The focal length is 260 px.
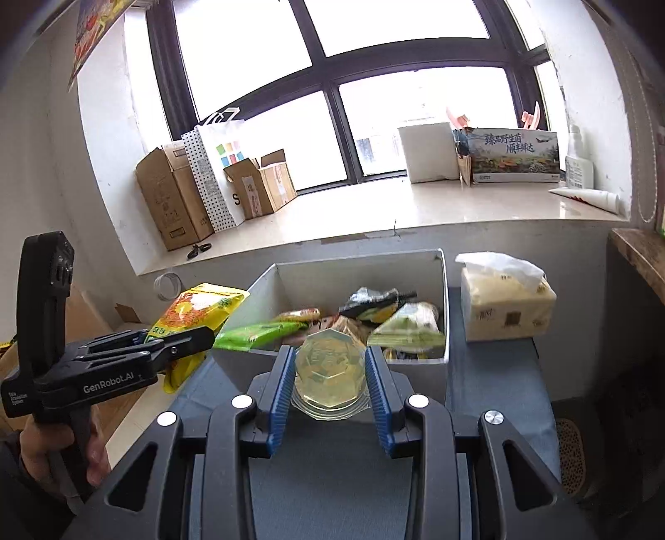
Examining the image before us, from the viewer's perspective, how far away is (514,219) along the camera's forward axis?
1.112 ft

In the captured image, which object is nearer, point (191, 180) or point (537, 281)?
point (537, 281)

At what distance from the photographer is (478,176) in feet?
1.827

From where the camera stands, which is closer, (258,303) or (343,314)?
(343,314)

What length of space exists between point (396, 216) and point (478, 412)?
1.231 ft

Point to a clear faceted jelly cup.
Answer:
[330, 367]

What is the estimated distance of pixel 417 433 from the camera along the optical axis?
65 mm

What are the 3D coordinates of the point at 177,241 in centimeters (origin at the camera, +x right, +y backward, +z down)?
(-58.0, -85.8, -18.0)

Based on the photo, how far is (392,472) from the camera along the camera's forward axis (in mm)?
211

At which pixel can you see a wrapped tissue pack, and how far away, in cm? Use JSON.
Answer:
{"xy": [504, 305], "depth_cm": 27.4}

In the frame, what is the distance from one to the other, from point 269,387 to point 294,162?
1.053 m

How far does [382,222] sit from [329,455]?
0.399m

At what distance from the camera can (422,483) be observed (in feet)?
0.141

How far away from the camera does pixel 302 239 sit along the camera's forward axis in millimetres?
505

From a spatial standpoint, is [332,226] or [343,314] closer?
[343,314]

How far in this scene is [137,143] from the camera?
713 mm

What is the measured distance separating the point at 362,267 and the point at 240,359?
0.738ft

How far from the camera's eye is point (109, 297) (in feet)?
3.313

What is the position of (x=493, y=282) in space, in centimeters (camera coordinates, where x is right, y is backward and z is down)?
(22.5, -29.5, -0.7)
